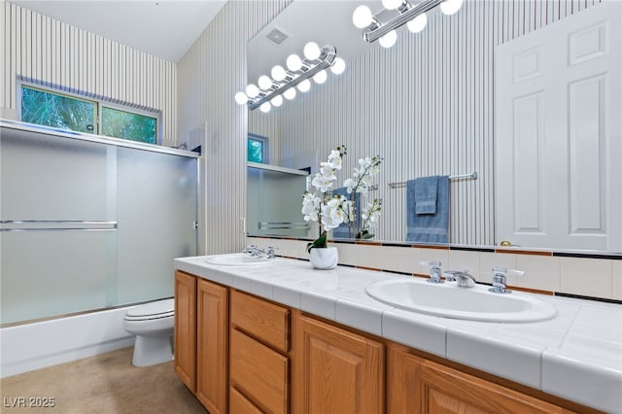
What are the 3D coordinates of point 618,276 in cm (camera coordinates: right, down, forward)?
(79, 18, 77)

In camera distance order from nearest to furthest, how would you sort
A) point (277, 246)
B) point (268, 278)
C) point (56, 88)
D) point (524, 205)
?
point (524, 205) → point (268, 278) → point (277, 246) → point (56, 88)

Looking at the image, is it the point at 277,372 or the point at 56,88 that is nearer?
the point at 277,372

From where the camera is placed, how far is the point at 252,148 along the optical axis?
212cm

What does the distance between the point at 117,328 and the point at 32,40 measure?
2.58 m

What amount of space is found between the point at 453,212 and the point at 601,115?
479mm

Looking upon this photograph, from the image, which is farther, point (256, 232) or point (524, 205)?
point (256, 232)

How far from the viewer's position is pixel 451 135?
1.11 meters

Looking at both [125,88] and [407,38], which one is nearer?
[407,38]

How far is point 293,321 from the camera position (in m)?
0.94

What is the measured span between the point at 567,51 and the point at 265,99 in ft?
5.21

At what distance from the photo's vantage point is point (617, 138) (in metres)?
0.79

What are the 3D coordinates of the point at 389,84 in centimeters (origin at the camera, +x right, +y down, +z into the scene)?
(35, -55, 132)

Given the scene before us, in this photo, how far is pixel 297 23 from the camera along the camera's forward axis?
1.81 meters

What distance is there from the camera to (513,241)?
0.97m

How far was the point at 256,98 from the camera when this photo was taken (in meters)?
2.08

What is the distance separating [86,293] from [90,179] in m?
0.91

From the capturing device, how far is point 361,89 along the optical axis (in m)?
1.44

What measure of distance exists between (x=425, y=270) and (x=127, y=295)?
8.11 ft

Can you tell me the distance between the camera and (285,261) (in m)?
1.64

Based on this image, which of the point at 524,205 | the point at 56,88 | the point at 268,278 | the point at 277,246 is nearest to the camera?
the point at 524,205

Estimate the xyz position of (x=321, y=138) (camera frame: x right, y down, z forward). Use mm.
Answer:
(56, -375, 1630)

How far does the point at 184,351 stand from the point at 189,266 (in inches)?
18.8
